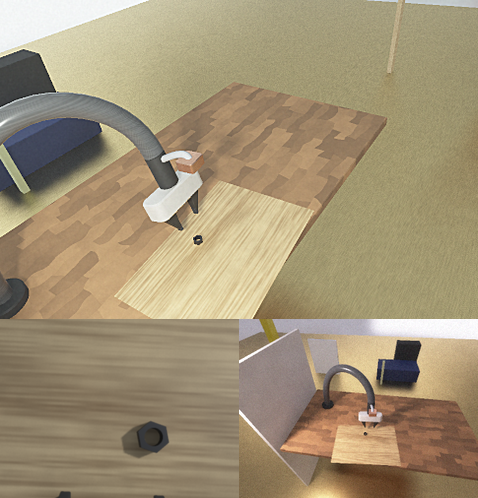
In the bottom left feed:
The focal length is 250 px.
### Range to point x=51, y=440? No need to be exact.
approximately 18 centimetres

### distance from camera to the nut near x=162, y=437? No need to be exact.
approximately 18 centimetres

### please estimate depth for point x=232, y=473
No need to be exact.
approximately 18 centimetres

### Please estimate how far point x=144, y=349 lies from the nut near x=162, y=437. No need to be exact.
approximately 7 centimetres

